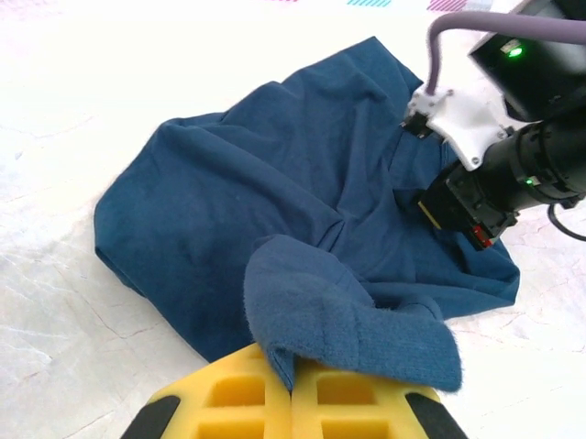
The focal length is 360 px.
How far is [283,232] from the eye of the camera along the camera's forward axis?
1.064 ft

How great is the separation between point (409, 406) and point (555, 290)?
0.423 meters

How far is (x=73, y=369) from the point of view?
0.824 ft

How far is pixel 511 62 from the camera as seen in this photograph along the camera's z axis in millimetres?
206

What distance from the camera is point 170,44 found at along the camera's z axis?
0.456m

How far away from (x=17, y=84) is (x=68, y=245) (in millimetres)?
205

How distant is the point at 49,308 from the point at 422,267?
324 mm

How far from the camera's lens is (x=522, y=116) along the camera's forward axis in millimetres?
229

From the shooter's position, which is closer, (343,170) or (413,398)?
(413,398)

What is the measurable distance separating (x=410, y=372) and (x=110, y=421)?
25.3cm

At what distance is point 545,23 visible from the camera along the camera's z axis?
0.171 meters

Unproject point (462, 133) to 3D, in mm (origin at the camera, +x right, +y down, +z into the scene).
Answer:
(133, -68, 283)

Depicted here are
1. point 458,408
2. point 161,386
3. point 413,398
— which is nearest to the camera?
point 413,398

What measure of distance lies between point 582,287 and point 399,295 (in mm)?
247

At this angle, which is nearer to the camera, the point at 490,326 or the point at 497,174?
the point at 497,174

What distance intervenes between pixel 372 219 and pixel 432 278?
8.0cm

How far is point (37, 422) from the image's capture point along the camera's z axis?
0.232 meters

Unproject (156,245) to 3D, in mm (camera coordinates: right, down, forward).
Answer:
(-110, 21, 289)

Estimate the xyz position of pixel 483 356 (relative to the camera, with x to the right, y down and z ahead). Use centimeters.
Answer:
(17.4, 12.5, 32.8)

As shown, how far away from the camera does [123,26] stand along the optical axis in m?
0.455

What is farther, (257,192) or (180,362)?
(257,192)

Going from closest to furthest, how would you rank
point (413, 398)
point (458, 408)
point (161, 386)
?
point (413, 398) → point (161, 386) → point (458, 408)

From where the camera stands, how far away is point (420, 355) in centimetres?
6.8
